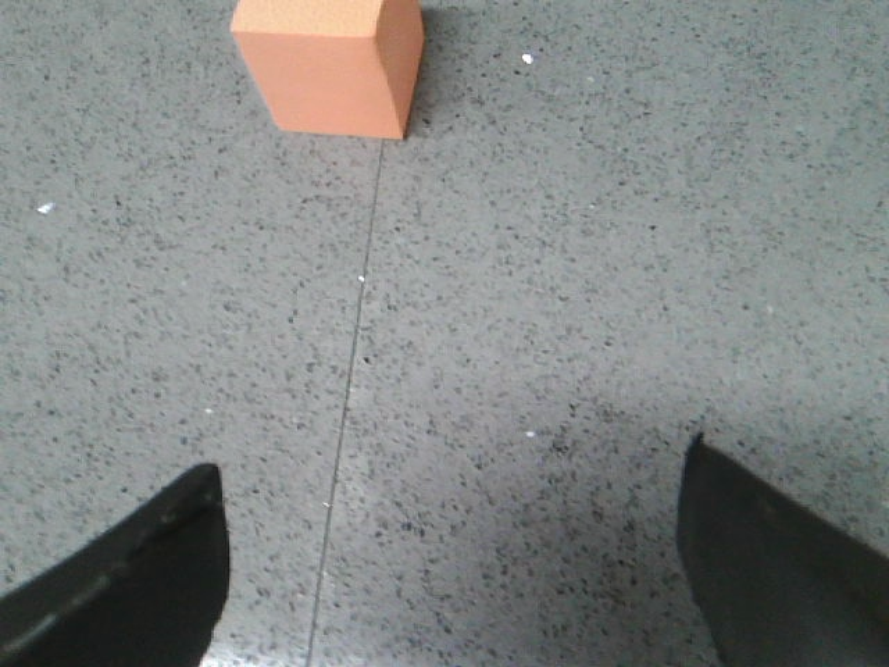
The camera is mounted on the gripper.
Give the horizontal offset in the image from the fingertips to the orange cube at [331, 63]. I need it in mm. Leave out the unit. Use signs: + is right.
-48
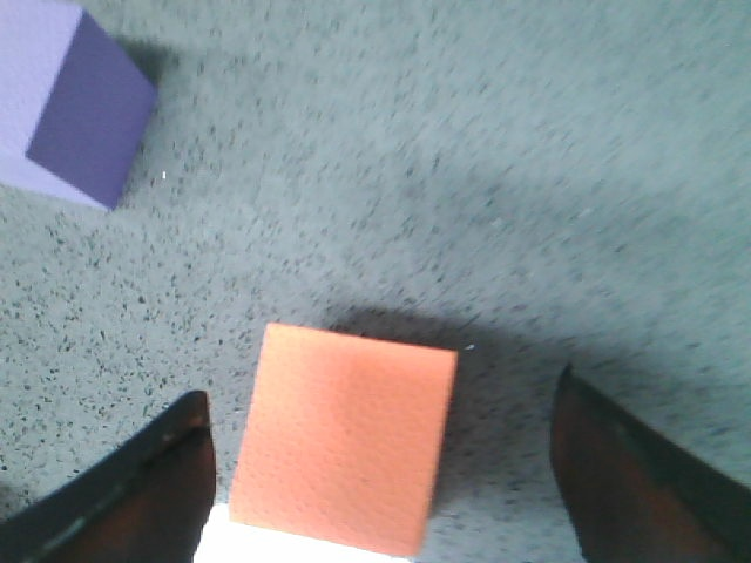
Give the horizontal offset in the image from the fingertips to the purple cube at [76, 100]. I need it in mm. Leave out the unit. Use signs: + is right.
-114
